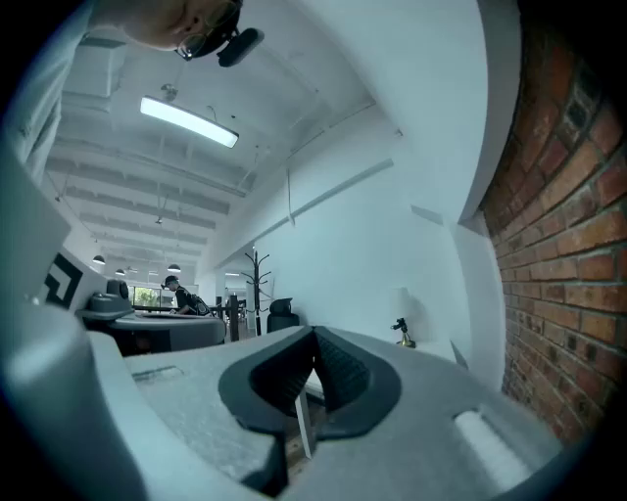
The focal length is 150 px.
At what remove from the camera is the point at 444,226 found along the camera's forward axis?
2.594 ft

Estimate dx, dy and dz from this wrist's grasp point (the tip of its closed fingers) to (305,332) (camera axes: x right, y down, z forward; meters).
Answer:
(0.000, 0.008, -0.004)

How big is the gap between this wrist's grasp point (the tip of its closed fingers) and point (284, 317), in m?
1.475

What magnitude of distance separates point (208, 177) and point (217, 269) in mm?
2896

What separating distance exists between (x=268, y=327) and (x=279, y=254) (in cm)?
94.7

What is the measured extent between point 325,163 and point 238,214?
272.4 cm

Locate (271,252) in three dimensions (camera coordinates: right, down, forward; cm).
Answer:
(-64.1, 3.2, 216.0)

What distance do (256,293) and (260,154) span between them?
7.890 feet

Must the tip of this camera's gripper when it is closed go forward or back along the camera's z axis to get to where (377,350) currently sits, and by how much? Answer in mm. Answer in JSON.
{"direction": "back", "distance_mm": 35}

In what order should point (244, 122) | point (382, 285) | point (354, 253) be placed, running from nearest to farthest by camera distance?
point (382, 285)
point (354, 253)
point (244, 122)

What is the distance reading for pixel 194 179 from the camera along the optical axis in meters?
2.520

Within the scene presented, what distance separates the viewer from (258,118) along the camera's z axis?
5.388ft

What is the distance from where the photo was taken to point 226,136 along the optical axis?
1461 millimetres

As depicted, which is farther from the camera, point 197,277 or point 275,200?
point 197,277

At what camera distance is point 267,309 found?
1.916m

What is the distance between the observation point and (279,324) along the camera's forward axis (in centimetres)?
141.3

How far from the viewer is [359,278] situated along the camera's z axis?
1.204m

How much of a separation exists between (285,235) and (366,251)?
46.76 inches

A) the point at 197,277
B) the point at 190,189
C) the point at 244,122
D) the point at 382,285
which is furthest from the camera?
the point at 197,277

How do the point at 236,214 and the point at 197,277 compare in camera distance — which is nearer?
the point at 236,214

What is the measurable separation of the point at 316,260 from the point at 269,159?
2.249m

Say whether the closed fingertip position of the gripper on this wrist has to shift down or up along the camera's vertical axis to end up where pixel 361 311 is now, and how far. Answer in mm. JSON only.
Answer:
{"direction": "down", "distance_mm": 443}

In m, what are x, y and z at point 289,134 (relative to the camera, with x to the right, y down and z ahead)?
(-0.402, -1.850, 1.981)

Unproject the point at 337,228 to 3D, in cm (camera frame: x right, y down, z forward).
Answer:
(22.5, -22.2, 144.9)

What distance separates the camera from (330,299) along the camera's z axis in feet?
4.425

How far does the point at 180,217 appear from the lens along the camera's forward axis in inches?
143.30

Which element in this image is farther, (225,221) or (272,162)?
(225,221)
